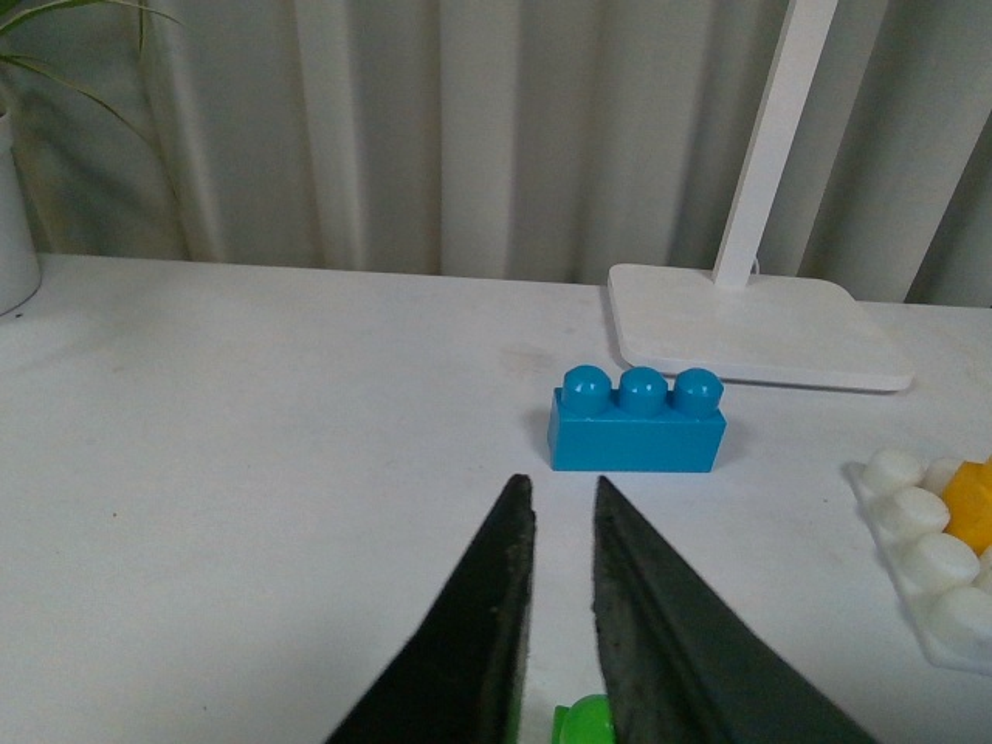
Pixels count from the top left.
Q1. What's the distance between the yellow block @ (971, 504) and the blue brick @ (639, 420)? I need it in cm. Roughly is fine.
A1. About 17 centimeters

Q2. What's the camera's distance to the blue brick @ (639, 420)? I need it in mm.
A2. About 350 millimeters

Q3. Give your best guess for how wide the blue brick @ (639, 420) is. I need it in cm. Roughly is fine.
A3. About 6 centimeters

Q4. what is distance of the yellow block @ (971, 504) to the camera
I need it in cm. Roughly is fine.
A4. About 32 centimeters

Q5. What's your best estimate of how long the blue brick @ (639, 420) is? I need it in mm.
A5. About 100 millimeters

